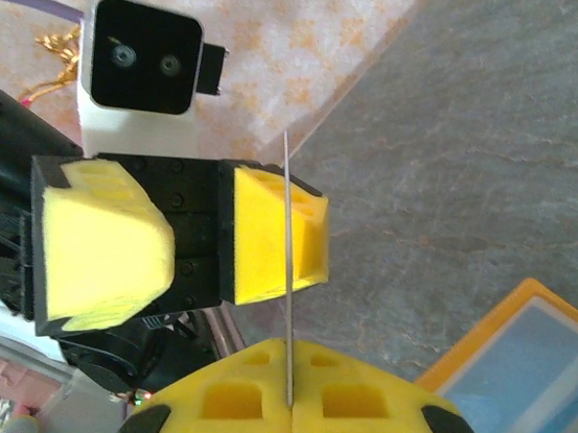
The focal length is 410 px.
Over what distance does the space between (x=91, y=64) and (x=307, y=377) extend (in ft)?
0.465

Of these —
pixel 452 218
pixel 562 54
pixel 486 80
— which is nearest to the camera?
pixel 452 218

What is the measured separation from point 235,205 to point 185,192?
0.025 meters

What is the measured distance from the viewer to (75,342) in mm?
334

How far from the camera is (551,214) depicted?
0.277 m

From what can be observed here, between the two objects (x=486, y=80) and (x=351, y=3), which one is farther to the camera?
(x=351, y=3)

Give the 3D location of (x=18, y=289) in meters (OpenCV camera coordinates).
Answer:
(-0.178, 0.048, 0.270)

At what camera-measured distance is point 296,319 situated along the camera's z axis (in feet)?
1.290

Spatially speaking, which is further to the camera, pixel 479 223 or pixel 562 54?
pixel 562 54

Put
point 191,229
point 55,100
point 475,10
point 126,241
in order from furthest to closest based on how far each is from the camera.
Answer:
point 55,100
point 475,10
point 191,229
point 126,241

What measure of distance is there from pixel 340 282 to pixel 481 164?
0.163 m

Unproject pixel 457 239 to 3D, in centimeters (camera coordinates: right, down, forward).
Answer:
(13.3, 1.8, 32.0)

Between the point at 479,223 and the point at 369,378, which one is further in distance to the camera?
the point at 479,223

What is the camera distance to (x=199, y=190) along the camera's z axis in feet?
0.596

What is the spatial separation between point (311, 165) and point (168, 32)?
1.362ft

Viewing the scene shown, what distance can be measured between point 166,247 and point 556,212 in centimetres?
27.7

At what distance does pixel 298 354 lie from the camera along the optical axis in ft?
0.269

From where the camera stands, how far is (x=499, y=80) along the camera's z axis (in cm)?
40.1

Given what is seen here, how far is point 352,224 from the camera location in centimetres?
42.3

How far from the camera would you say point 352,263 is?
1.272ft

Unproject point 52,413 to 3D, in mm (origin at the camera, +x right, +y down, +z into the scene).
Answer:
(-371, 311, 649)

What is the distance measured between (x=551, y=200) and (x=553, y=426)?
15.1cm

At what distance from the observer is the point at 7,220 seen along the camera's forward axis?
8.61 inches
